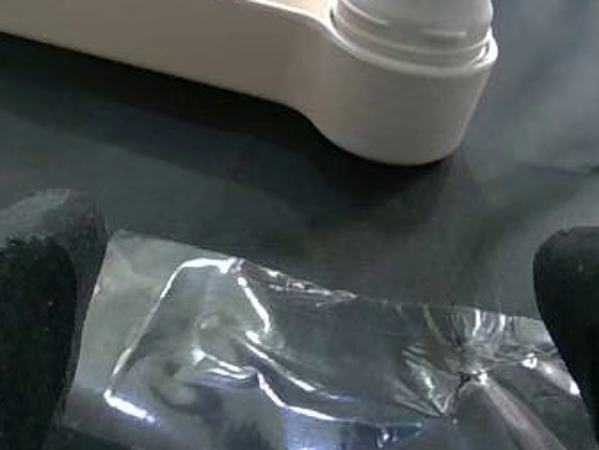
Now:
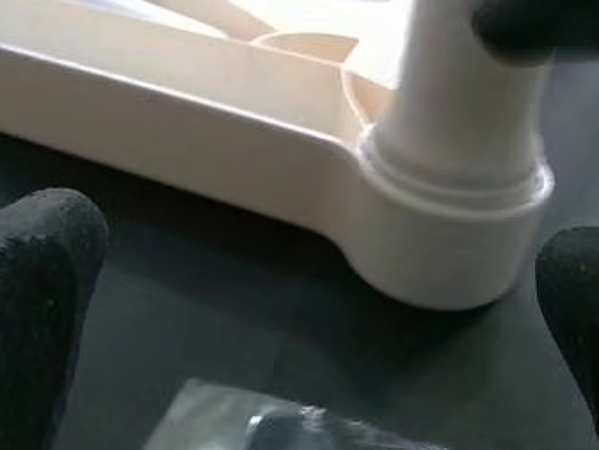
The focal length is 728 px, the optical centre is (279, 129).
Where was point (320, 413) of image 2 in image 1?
[240, 263]
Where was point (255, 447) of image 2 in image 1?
[179, 286]
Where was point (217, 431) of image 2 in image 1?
[145, 272]
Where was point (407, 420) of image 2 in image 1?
[325, 271]
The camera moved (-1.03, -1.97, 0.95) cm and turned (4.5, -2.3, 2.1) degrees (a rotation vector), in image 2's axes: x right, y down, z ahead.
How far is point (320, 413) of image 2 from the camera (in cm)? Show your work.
In image 1: (240, 263)
Lens distortion: small
With the camera's turn undone = (240, 263) rotated by (-4.5, 2.3, -2.1) degrees = (275, 324)
Disparity in y = 324 - 413 = -89 px
Pixels from centre = 324 - 129 = 195 px
Depth = (focal length * move down - pixels from centre * move ahead) / disparity = (728 * (-1.97) - 195 * 0.95) / (-89) = (-1434.16 - 185.25) / (-89) = -1619.41 / (-89) = 18.2 cm
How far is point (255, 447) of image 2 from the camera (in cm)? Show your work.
In image 1: (179, 286)
Lens distortion: small
With the camera's turn undone = (179, 286) rotated by (-4.5, 2.3, -2.1) degrees = (214, 349)
Disparity in y = 349 - 447 = -98 px
Pixels from centre = 349 - 129 = 220 px
Depth = (focal length * move down - pixels from centre * move ahead) / disparity = (728 * (-1.97) - 220 * 0.95) / (-98) = (-1434.16 - 209) / (-98) = -1643.16 / (-98) = 16.8 cm
